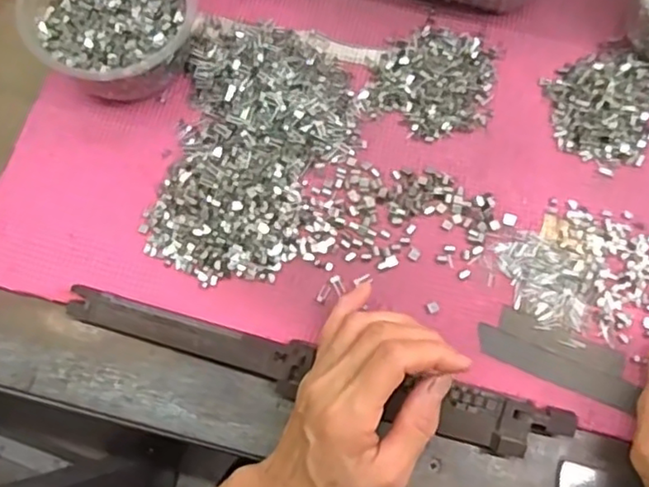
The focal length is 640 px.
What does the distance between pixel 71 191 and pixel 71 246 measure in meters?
0.039

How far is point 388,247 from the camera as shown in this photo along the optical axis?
0.423 meters

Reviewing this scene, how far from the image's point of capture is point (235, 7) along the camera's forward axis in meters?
0.493

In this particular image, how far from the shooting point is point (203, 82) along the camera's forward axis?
18.10 inches

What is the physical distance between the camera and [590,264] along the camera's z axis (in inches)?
16.45

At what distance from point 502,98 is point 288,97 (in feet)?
0.504

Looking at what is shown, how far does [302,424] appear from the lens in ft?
1.104

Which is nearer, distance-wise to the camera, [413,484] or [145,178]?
[413,484]

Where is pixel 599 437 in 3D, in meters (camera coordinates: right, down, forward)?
(0.168, 0.118, 0.394)

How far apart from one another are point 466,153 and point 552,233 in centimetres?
8.0

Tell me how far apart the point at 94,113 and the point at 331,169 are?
0.574 ft

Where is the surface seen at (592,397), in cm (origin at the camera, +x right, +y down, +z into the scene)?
(16.3, 9.3, 39.1)

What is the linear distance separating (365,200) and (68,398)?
0.744 feet

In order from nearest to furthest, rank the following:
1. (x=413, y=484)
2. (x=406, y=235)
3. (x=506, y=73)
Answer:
(x=413, y=484)
(x=406, y=235)
(x=506, y=73)

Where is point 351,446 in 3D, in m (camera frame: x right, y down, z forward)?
(0.013, 0.101, 0.320)

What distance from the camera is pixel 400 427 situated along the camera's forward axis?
339 millimetres

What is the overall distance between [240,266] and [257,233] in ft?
0.079

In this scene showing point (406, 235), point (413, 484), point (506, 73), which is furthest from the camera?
point (506, 73)

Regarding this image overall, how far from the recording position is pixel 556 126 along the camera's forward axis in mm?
453

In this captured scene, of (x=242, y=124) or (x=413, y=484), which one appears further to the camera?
(x=242, y=124)

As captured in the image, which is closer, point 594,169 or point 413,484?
point 413,484

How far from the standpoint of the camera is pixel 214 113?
0.454m

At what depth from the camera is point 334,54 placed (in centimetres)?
47.2
